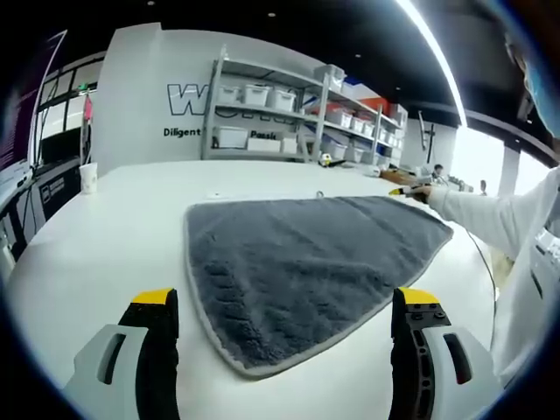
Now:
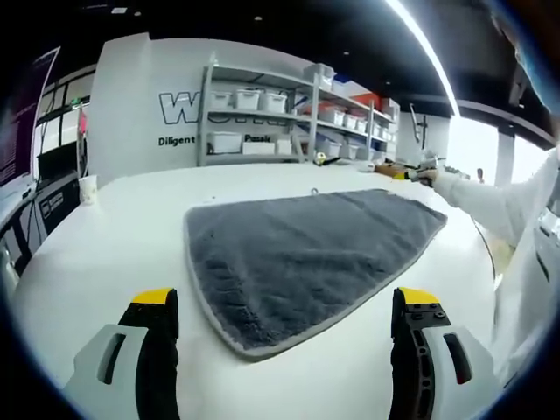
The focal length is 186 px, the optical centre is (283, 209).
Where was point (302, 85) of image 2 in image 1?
[312, 85]
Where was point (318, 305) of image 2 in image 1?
[322, 321]
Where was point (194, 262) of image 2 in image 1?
[193, 266]
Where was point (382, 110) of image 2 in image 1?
[390, 115]
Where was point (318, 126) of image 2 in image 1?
[324, 127]
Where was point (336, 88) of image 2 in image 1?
[345, 90]
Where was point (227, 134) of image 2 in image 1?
[233, 129]
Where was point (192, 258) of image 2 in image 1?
[191, 262]
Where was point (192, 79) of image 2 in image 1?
[201, 71]
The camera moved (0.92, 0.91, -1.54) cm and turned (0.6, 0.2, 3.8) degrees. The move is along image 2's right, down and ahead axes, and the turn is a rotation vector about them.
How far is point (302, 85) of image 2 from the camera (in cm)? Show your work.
Match in image 1: (312, 85)
Lens distortion: too large to triangulate
Estimated depth ≈ 227.3 cm
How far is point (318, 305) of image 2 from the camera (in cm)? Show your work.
Match in image 1: (322, 321)
Lens distortion: too large to triangulate
Estimated depth ≈ 16.1 cm
